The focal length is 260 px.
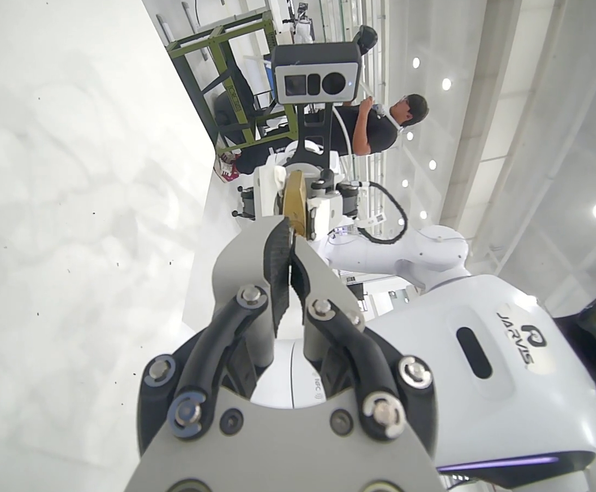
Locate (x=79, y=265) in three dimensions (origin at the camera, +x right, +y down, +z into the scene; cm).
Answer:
(-21.1, 1.9, 24.0)

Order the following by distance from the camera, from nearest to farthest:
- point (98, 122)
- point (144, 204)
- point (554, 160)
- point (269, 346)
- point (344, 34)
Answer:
point (269, 346) → point (98, 122) → point (144, 204) → point (554, 160) → point (344, 34)

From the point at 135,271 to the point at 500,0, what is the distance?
4.806 metres

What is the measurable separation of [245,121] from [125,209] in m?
1.635

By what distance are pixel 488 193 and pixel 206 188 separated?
5.105 meters

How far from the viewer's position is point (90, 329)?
9.41 inches

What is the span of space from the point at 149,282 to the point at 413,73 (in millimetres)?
5963

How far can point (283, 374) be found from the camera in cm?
42.1

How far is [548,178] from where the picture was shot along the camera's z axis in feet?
9.907

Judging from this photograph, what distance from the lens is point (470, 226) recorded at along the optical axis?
480.5 cm

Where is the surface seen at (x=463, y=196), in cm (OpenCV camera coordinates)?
(291.5, -86.5, 452.0)

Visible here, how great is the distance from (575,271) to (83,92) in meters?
4.286

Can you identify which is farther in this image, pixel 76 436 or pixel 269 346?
pixel 76 436

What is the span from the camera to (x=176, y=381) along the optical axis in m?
0.071

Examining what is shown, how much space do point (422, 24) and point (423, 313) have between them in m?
5.641

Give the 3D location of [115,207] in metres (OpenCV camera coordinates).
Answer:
(-0.216, -0.046, 0.298)

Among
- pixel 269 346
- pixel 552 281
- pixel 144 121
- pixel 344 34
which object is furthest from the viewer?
pixel 344 34

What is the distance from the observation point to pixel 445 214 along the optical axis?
5153 mm

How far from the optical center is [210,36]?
135.3cm

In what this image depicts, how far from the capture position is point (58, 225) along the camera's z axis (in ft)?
0.737

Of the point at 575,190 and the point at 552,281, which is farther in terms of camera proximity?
the point at 552,281

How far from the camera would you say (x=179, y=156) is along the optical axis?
0.468 m

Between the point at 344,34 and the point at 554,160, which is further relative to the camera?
the point at 344,34
